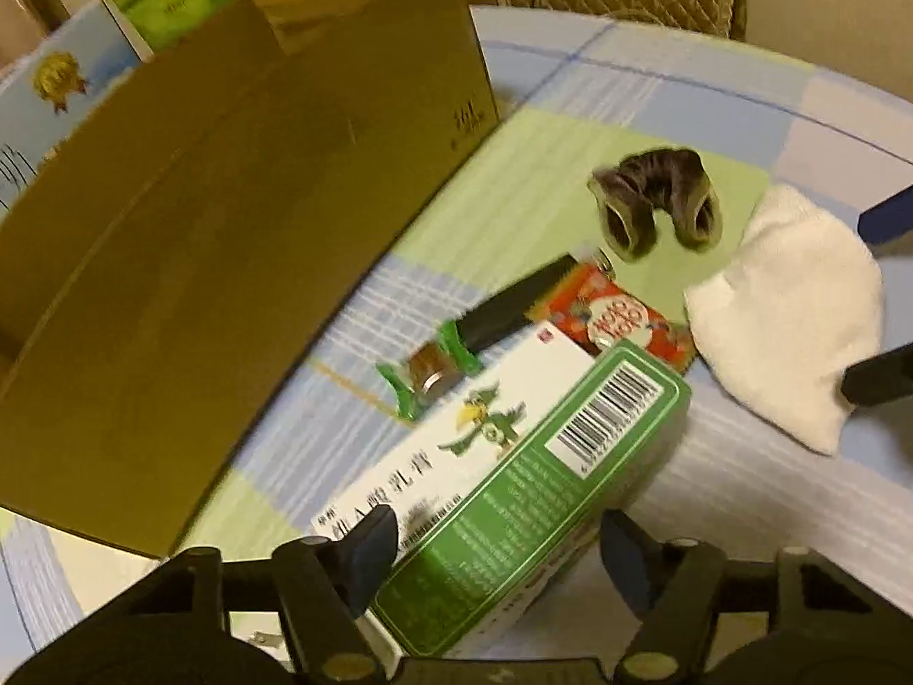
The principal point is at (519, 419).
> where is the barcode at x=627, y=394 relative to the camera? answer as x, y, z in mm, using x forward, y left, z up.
(148, -37, 0)
